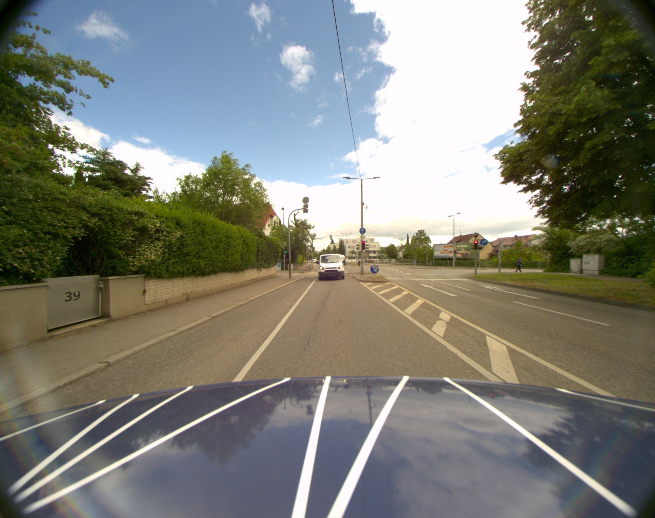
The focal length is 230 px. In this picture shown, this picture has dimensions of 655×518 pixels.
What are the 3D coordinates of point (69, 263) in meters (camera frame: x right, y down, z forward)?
(-6.26, 0.05, 5.55)

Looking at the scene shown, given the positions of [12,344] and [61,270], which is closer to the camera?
[12,344]

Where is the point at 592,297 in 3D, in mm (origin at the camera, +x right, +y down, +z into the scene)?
(9945, 1367, 8677)

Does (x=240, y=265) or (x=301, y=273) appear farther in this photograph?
(x=301, y=273)

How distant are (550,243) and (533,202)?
44.4 feet

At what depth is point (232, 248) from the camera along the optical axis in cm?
1096

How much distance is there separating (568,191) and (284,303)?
13416 millimetres

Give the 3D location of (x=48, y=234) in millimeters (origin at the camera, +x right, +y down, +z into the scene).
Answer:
(-5039, -486, 4141)

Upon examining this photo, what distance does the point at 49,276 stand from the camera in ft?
14.1

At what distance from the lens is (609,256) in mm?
15588

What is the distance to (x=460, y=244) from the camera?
1693 inches

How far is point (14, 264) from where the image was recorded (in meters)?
3.82

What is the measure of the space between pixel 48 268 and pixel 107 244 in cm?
114

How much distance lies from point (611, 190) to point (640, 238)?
921 centimetres

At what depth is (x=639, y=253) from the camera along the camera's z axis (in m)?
14.3

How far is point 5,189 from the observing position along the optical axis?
146 inches

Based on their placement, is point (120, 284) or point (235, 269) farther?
point (235, 269)

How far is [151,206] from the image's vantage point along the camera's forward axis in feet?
24.8

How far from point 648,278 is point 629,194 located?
129 inches

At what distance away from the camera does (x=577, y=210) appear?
10.5 meters

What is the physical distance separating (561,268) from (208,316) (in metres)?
25.4

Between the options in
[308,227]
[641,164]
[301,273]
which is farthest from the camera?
[308,227]

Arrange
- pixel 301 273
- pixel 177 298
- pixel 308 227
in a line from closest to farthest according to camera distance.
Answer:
pixel 177 298, pixel 301 273, pixel 308 227
